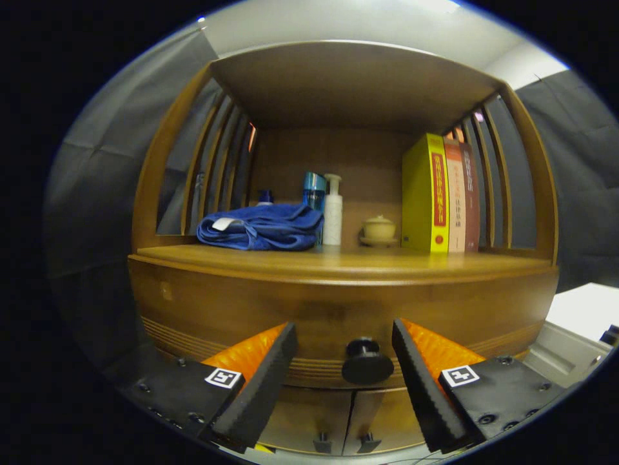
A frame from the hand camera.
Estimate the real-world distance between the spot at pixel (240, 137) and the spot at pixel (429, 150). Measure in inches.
17.7 inches
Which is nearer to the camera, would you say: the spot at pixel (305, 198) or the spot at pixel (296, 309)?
the spot at pixel (296, 309)
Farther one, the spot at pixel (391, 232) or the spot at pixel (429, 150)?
the spot at pixel (391, 232)
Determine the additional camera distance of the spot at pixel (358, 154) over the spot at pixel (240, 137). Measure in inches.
2.8 inches
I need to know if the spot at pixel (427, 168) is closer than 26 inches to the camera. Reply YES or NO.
YES
